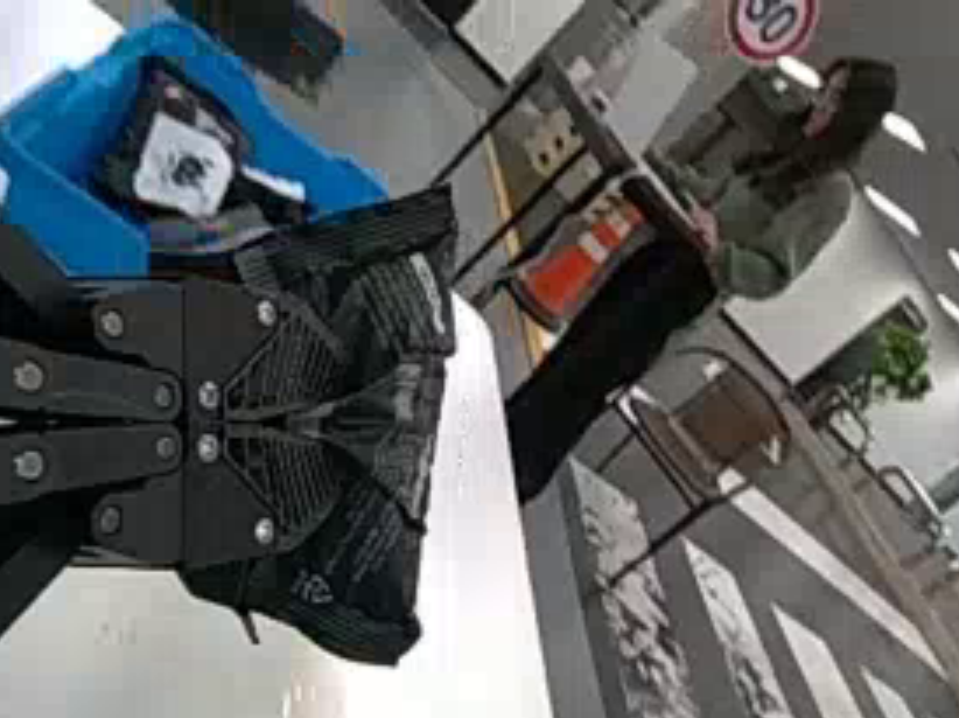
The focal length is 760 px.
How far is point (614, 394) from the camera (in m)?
2.136
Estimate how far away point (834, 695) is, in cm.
335.7
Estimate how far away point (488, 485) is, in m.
0.641
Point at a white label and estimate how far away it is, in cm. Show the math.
Pixel: (183, 173)
Endpoints: (170, 206), (198, 134)
Size in the image = √((198 - 170)² + (206 - 134)²) = 77 px
Physical size ≈ 5.0 cm
Distance from the camera = focal length · physical size / size in the image = 760 · 5.0 / 77 = 49.4 cm
